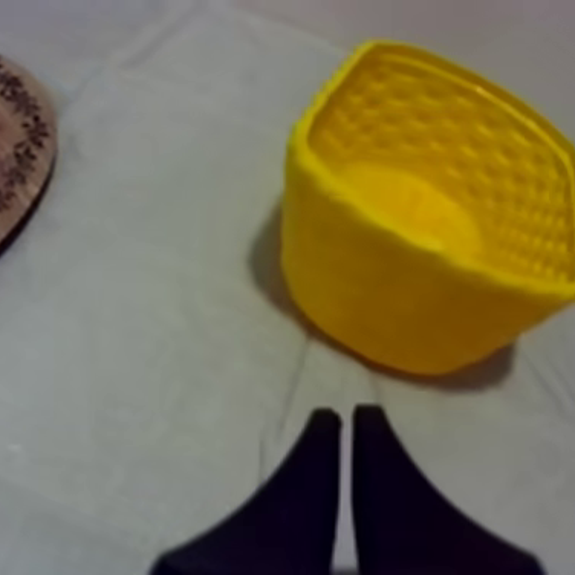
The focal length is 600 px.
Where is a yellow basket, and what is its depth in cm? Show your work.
Pixel: (375, 291)
Opposite edges: (293, 130), (560, 309)
Size in the image = sqrt((560 - 293)^2 + (309 - 130)^2) = 321 px
Actual size: about 15.9 cm
Distance from the camera = focal length * actual size / size in the image = 600 * 15.9 / 321 = 29.7 cm
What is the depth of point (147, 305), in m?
0.316
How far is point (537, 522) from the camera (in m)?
0.318
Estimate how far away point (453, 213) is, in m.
0.471
